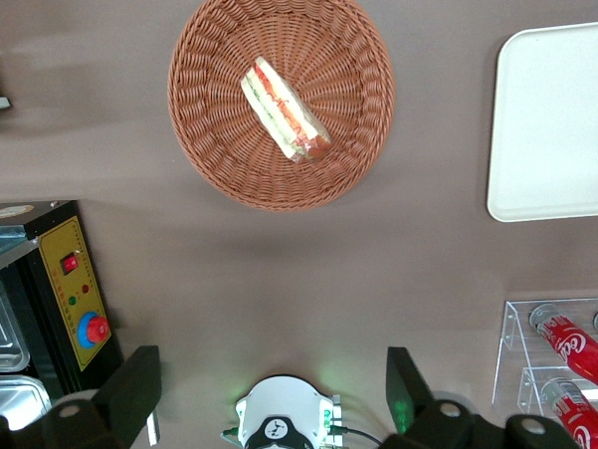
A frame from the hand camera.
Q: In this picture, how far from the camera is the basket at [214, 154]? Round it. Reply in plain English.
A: The distance from the camera to the basket at [214, 154] is 55 centimetres.
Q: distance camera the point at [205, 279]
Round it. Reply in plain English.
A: Relative to the camera, the point at [205, 279] sits at a depth of 66 centimetres.
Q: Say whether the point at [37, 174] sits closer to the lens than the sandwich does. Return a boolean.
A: False
